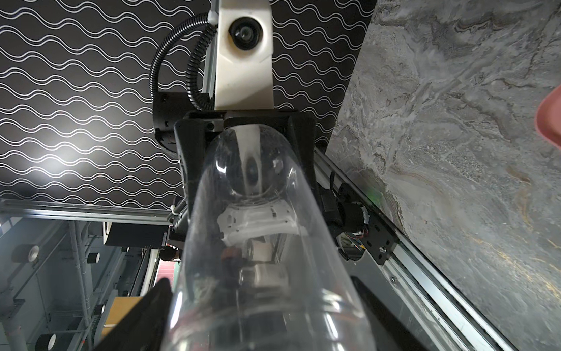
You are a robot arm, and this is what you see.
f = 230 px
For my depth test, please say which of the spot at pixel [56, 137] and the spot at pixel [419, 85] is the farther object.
The spot at pixel [56, 137].
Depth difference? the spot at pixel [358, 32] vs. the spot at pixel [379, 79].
114 millimetres.
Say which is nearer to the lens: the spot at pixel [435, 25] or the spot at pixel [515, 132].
The spot at pixel [515, 132].
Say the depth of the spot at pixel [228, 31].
131 millimetres.
